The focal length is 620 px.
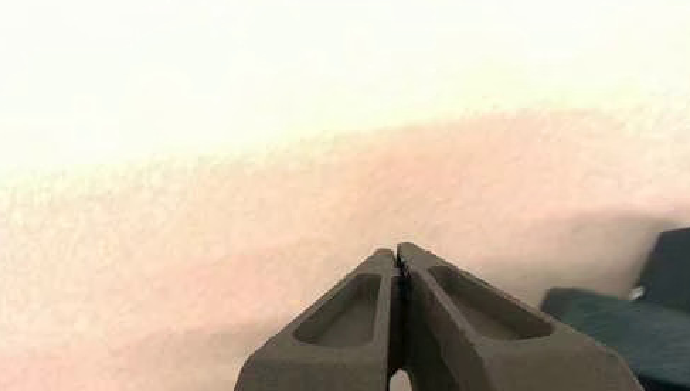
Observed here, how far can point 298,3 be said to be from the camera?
23.2 cm

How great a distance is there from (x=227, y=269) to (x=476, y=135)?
101mm

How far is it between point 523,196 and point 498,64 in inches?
1.95

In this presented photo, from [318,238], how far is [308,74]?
61 mm

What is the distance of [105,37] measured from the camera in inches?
9.23

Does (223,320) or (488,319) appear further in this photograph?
(223,320)

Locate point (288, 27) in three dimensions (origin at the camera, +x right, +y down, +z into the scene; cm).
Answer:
(-2.1, -6.4, 23.1)

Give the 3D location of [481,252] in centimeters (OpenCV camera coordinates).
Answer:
(4.8, 2.0, 21.6)

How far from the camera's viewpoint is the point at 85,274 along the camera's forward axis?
0.731ft

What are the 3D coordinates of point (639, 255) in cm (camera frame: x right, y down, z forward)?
(10.3, 2.1, 21.2)

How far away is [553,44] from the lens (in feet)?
0.734

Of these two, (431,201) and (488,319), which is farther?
(431,201)

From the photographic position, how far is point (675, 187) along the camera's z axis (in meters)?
0.215

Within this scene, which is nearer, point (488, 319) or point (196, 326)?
point (488, 319)

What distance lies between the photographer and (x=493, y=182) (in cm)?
21.9

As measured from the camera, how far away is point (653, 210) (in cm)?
21.4

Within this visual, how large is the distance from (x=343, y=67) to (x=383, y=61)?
15 mm

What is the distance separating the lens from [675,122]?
0.218 meters

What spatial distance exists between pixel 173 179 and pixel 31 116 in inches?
2.40

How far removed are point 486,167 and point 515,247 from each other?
0.030 metres

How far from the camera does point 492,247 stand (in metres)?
0.216
